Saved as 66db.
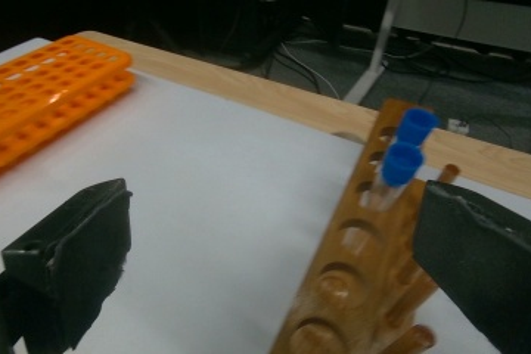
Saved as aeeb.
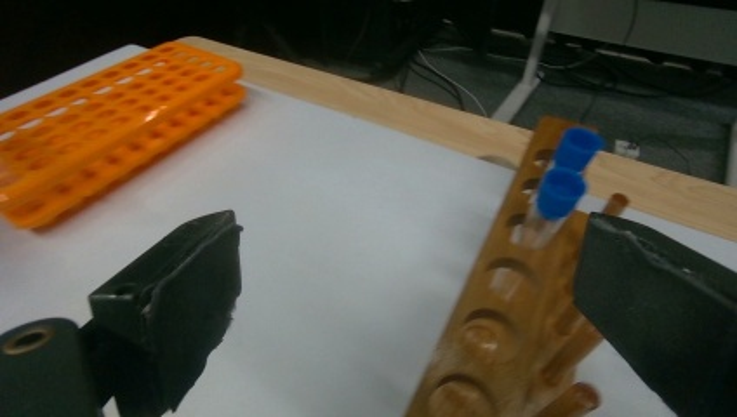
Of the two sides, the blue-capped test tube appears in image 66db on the right.
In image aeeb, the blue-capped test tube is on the right.
